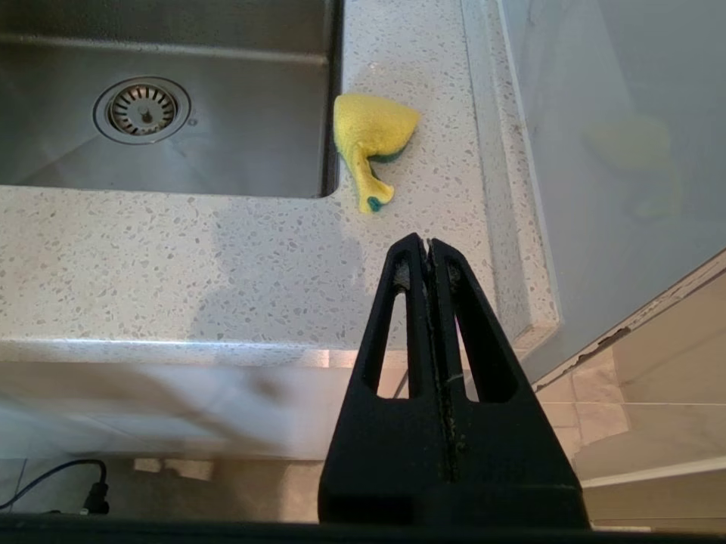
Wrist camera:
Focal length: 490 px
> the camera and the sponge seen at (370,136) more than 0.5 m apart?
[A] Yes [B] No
B
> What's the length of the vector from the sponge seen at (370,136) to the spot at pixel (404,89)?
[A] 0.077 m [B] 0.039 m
A
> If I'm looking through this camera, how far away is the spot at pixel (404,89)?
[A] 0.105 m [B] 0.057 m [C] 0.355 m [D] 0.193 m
C
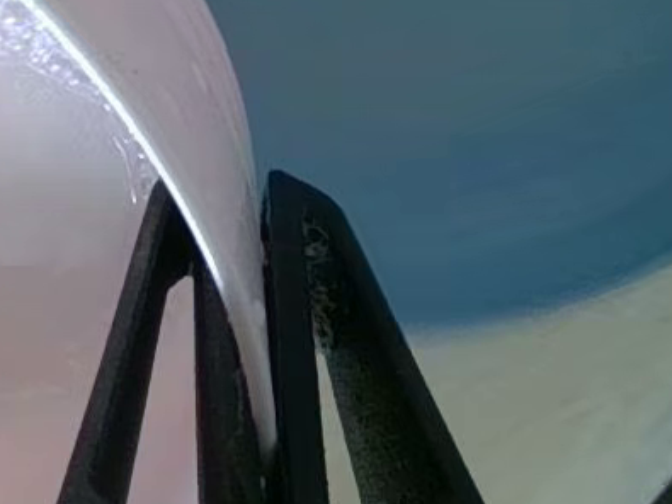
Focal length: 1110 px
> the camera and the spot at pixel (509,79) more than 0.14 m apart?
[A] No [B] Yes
B
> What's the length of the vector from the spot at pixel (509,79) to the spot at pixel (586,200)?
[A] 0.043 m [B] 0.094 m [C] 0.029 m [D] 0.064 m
C
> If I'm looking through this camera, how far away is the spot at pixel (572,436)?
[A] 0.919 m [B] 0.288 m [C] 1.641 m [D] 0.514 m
B
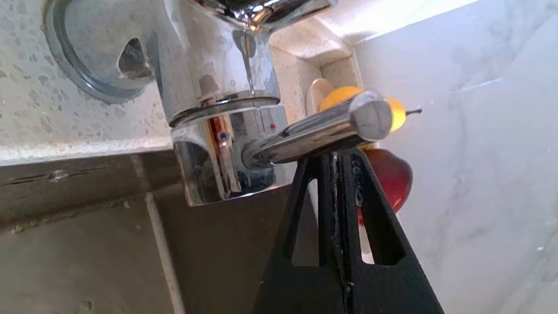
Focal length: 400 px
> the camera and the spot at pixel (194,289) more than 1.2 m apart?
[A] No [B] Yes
A
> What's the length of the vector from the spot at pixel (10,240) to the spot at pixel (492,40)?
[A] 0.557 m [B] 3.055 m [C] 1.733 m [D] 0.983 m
A
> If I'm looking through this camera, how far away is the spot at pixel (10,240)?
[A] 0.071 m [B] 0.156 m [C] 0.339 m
C
